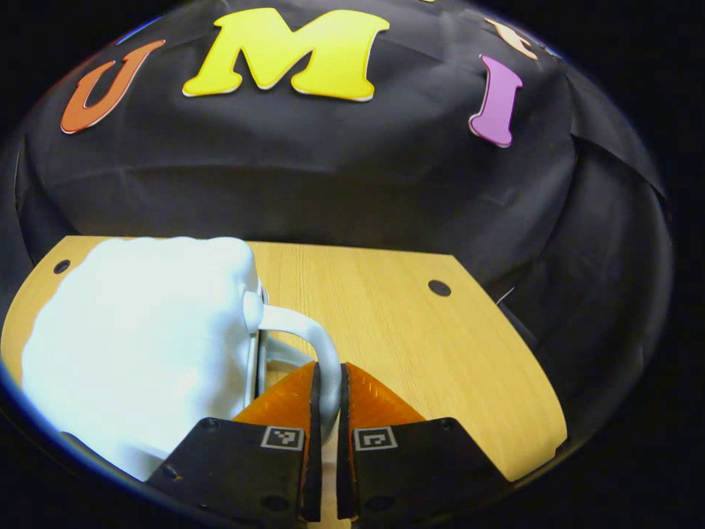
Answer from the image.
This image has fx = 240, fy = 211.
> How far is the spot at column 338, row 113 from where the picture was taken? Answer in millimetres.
301 mm
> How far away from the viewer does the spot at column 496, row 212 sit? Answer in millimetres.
505 mm
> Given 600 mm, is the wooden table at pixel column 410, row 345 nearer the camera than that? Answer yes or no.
yes
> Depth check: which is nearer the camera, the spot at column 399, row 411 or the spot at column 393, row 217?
the spot at column 399, row 411
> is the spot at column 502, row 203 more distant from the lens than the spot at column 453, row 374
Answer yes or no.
yes
